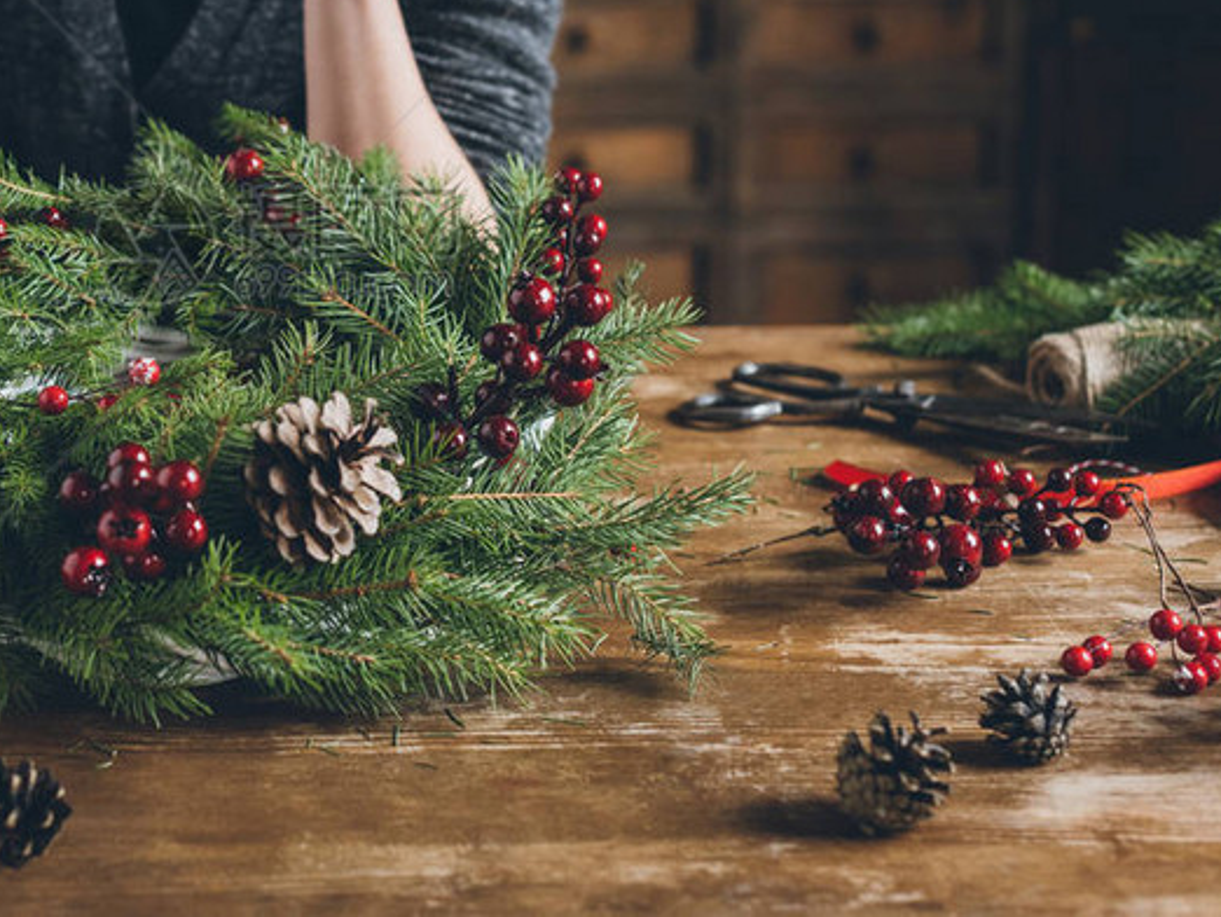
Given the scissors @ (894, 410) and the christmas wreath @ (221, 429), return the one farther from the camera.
the scissors

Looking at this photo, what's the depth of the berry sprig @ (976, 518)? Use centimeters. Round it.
Maybe 104 cm.

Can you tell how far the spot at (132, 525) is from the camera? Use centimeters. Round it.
Roughly 90 cm.

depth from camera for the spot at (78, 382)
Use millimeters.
Around 954 mm.

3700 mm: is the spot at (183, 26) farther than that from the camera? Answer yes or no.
No

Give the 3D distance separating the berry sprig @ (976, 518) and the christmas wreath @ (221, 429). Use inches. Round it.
Approximately 12 in.

